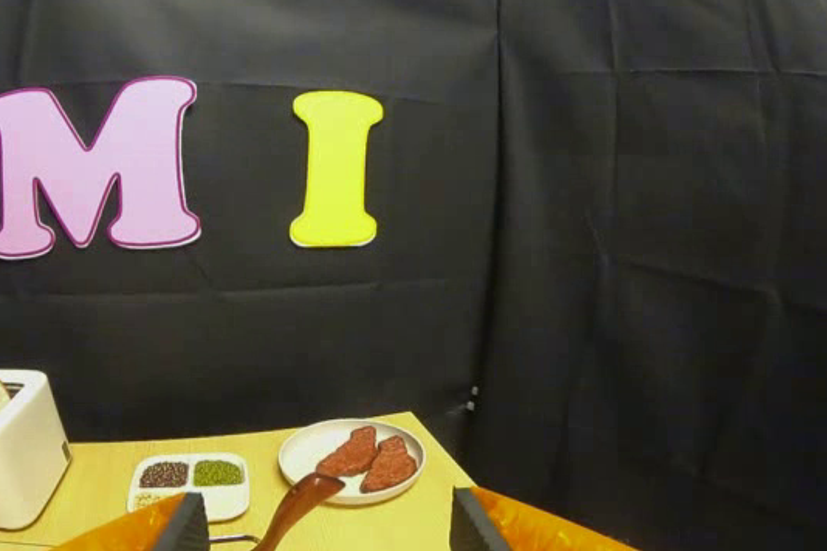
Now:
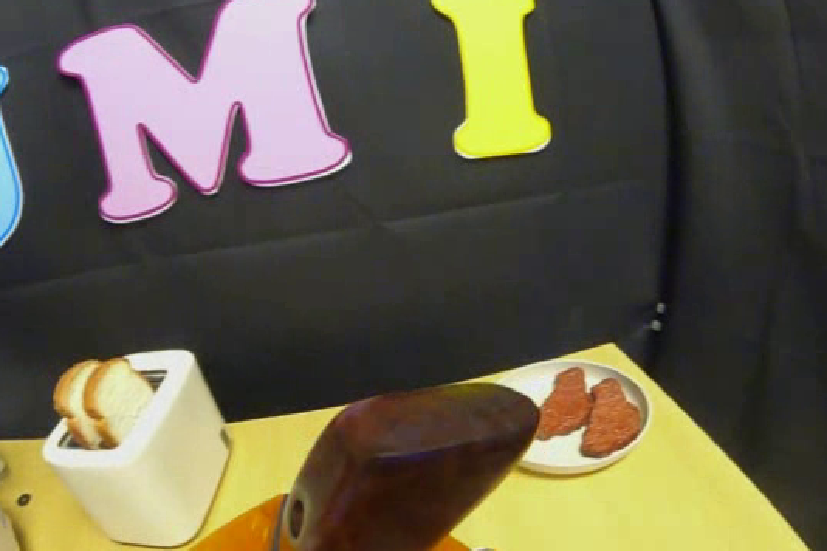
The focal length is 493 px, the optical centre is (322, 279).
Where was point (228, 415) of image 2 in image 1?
[70, 435]
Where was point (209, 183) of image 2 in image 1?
[82, 238]
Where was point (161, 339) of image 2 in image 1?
[23, 362]
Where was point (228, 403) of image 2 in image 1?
[71, 425]
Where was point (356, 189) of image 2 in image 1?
[202, 260]
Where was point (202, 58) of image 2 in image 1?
[96, 130]
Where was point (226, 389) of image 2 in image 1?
[71, 415]
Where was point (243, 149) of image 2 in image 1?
[115, 214]
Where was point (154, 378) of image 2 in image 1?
[12, 388]
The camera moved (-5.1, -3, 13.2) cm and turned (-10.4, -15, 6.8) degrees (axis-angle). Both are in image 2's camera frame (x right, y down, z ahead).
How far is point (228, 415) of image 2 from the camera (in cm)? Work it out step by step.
In image 1: (70, 435)
Lens distortion: too large to triangulate
Estimated depth ≈ 76.3 cm
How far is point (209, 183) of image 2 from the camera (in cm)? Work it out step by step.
In image 1: (82, 238)
Lens distortion: too large to triangulate
Estimated depth ≈ 63.4 cm
